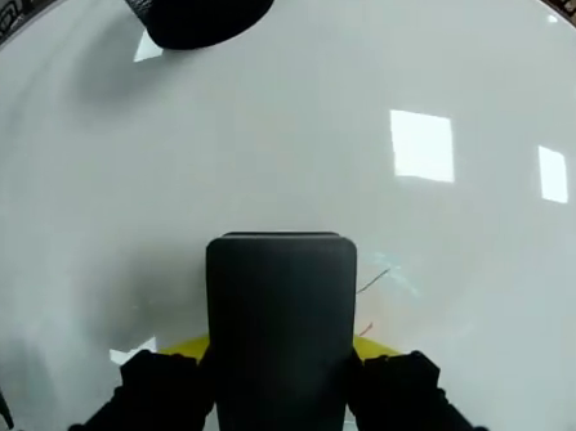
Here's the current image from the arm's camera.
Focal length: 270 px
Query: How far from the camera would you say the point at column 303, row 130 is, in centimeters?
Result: 11.7 centimeters.
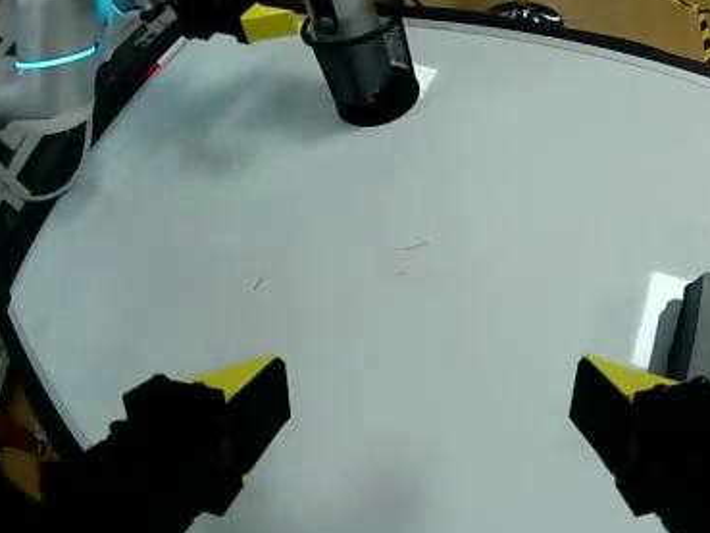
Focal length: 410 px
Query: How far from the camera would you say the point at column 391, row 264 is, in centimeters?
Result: 29.0 centimeters.
